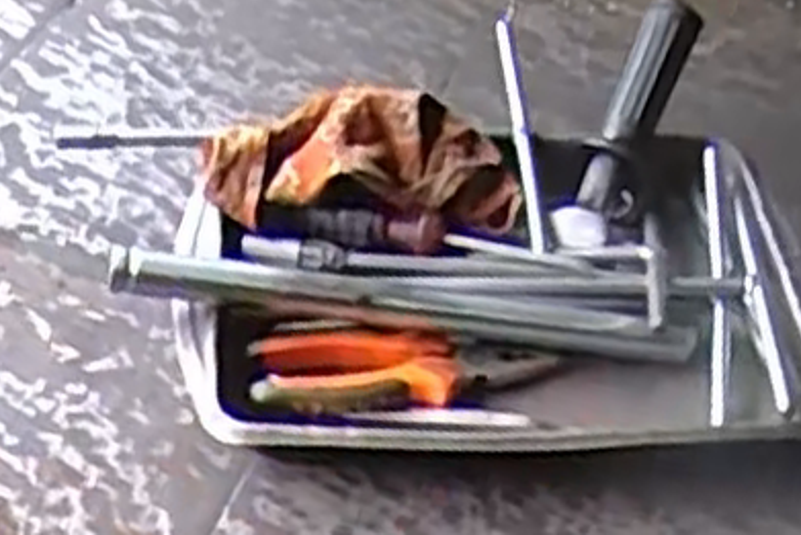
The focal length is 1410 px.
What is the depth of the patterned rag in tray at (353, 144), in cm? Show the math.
Edge pixels: (202, 172), (515, 178)
Physical size parallel to the image plane ≈ 19.0 cm
Apparent size = √((515 - 202)² + (178 - 172)²) = 313 px
Distance from the camera = focal length · physical size / apparent size = 1410 · 19.0 / 313 = 85.6 cm
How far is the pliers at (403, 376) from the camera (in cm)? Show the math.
Edge pixels: (258, 361), (560, 361)
Physical size parallel to the image plane ≈ 16.7 cm
Apparent size = 560 - 258 = 302 px
Distance from the camera = focal length · physical size / apparent size = 1410 · 16.7 / 302 = 78.0 cm
